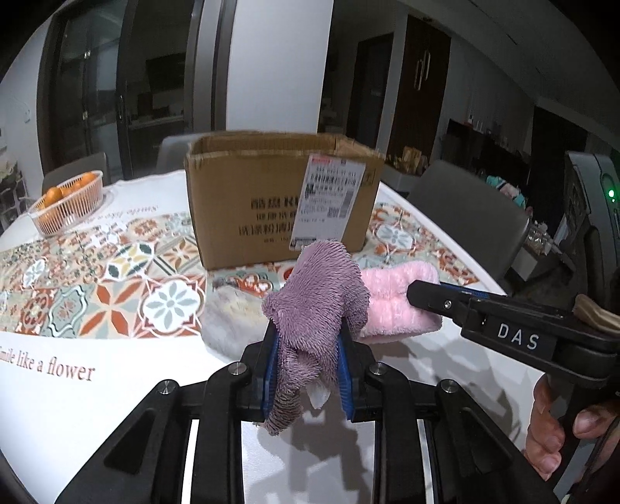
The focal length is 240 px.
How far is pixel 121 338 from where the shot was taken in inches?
7.68

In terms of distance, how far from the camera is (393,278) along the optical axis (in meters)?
0.167

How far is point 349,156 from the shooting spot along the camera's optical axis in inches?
9.87

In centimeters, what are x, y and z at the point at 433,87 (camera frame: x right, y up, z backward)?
(145.0, 202.7, -188.1)

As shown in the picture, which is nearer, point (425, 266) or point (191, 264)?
point (425, 266)

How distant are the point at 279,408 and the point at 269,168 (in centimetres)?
21.8

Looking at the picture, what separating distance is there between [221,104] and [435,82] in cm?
239.8

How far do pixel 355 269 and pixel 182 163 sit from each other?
730 mm

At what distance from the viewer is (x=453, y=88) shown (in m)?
1.910

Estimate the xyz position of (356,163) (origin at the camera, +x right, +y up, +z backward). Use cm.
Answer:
(5.8, 11.8, -26.0)

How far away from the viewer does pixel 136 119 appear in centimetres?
240.6

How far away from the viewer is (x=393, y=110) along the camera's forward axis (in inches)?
82.75

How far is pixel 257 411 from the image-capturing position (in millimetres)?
62

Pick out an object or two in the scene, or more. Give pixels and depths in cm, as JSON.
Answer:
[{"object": "open brown cardboard box", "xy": [279, 205], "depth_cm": 26.6}, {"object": "fuzzy purple cloth", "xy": [318, 298], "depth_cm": 11.7}]

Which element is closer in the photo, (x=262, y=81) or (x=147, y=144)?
(x=262, y=81)

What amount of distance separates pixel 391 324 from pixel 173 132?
351.2 cm

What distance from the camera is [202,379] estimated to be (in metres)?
0.184

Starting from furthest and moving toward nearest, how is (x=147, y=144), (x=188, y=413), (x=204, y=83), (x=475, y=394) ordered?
(x=147, y=144)
(x=204, y=83)
(x=475, y=394)
(x=188, y=413)
